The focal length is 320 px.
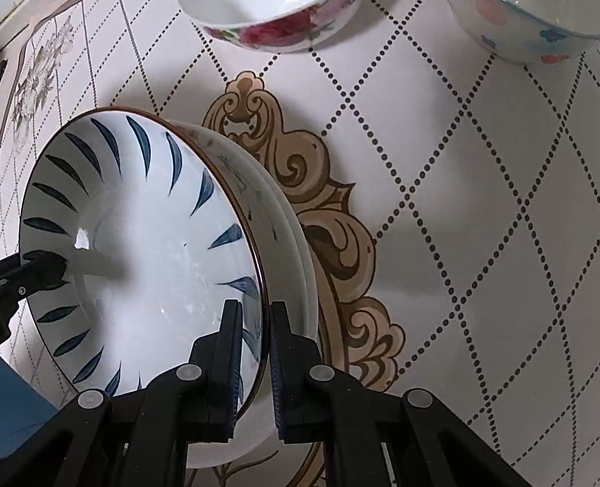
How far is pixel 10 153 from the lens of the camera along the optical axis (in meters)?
0.275

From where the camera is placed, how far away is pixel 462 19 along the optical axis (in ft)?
0.434

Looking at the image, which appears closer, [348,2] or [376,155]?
[348,2]

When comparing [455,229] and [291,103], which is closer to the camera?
[455,229]

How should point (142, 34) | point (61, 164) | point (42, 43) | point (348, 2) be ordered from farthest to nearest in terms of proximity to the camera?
1. point (42, 43)
2. point (142, 34)
3. point (61, 164)
4. point (348, 2)

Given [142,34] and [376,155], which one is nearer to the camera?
[376,155]

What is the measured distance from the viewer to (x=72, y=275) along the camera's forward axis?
6.87 inches

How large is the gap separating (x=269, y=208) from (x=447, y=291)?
100 millimetres

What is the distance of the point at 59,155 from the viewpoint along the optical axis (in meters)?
0.145

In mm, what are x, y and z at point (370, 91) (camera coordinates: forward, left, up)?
(162, -42, 85)

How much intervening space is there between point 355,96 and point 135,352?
202mm

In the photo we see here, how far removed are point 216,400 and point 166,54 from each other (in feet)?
0.801

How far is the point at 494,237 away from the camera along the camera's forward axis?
5.70 inches

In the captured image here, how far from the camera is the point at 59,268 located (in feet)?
0.527

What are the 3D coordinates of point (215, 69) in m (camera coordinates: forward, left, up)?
(0.189, 0.054, 0.119)

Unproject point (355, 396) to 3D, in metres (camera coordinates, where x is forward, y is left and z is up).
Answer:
(0.072, -0.015, -0.038)

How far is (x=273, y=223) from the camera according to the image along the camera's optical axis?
133 mm

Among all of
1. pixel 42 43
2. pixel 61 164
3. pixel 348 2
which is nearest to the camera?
pixel 348 2

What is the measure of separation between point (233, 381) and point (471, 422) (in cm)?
14.9

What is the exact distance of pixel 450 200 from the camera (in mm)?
152

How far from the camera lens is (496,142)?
0.472 ft

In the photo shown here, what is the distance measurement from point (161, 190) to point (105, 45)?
213mm

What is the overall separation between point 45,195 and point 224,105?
132 millimetres
